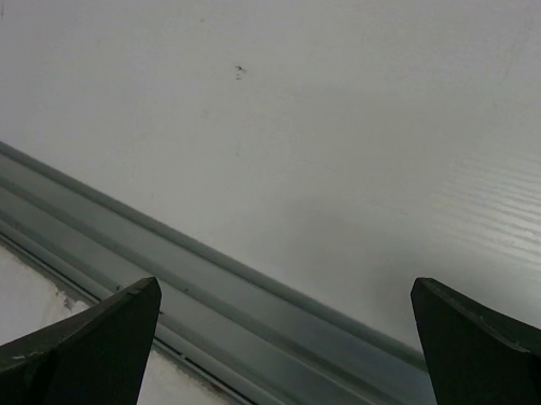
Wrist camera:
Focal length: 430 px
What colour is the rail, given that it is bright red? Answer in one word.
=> Grey
How far apart are the white table at (371, 122) and the spot at pixel (152, 381) in real space, point to point (cm)? Answer in a sentence.
=> In the real scene, the white table at (371, 122) and the spot at pixel (152, 381) are separated by 22 cm, point to point.
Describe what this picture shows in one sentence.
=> Two dark gripper fingers are above a plain white surface with a grey metal rail running diagonally along its edge.
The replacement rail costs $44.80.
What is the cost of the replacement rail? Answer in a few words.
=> It costs $44.80.
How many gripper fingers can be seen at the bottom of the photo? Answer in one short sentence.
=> There are two gripper fingers.
